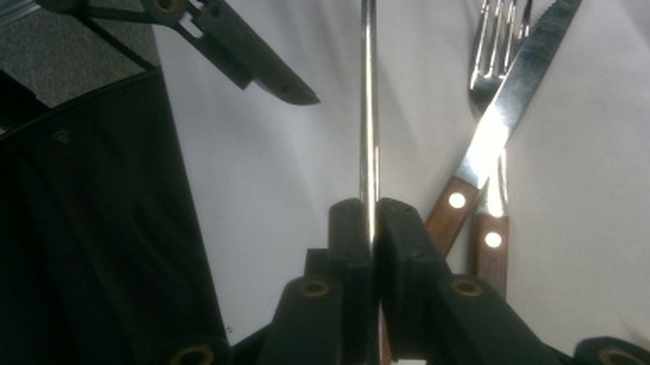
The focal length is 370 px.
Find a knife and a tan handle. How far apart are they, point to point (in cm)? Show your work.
Knife: at (502, 114), depth ≈ 15.6 cm
Tan handle: at (449, 213), depth ≈ 14.8 cm
Difference in the image plane ≈ 4.9 cm
Depth difference = 15.6 − 14.8 = 0.8 cm
Straight-line distance = √(difference in the image plane² + depth difference²) = √(4.9² + 0.8²) = 5.0 cm
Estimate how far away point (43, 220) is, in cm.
23.1
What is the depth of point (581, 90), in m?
0.161
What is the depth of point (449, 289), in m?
0.068
